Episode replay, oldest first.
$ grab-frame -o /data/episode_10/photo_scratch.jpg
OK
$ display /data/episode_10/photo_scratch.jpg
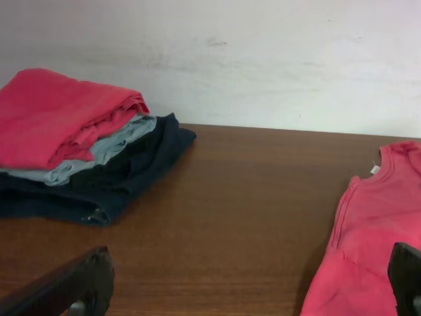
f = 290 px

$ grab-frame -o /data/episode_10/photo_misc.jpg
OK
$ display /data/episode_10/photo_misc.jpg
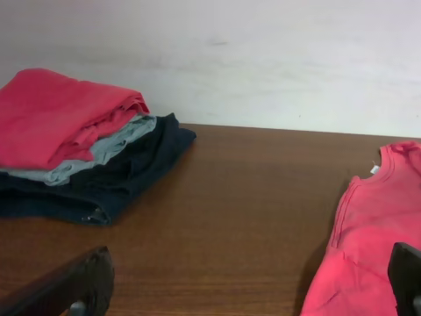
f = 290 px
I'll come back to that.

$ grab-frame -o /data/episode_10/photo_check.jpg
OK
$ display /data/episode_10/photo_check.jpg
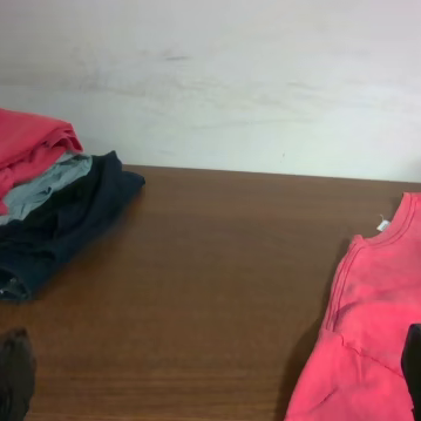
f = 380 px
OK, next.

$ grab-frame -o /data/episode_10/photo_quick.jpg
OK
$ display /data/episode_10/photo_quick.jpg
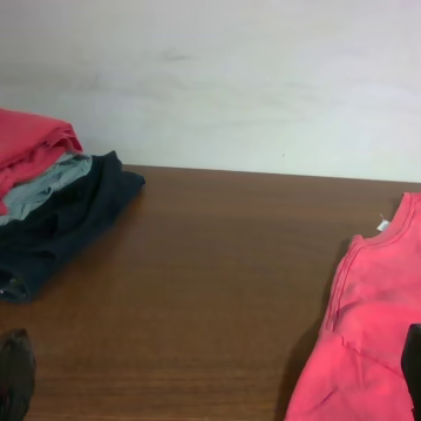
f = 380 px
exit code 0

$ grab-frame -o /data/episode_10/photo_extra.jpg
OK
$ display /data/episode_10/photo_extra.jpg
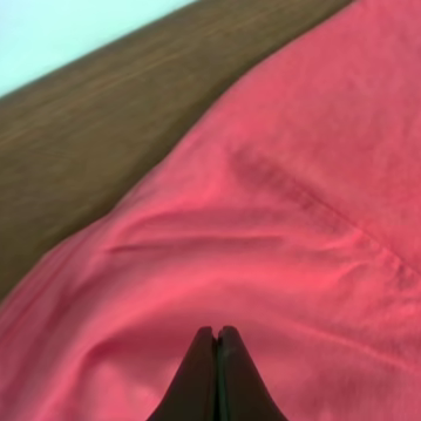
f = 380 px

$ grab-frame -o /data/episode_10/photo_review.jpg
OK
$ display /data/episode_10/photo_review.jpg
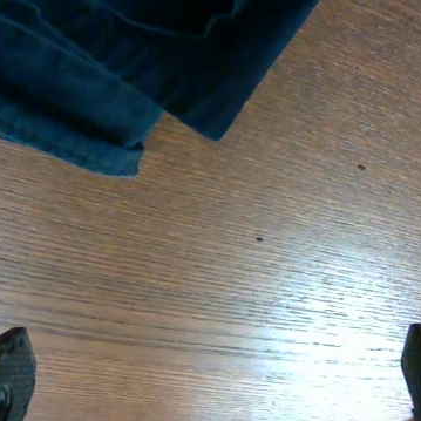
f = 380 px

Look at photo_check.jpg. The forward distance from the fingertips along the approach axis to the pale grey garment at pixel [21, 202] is 0.29 m.
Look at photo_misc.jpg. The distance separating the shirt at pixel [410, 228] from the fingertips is 0.35 m.
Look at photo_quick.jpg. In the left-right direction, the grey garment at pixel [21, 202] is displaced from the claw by 0.21 m to the left.
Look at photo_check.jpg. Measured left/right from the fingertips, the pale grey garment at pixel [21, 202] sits 0.21 m to the left.
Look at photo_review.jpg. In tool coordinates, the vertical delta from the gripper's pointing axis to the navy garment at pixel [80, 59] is 0.06 m up.
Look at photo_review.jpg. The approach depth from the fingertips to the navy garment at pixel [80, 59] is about 0.03 m.
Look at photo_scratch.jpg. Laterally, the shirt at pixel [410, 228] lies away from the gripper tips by 0.20 m to the right.
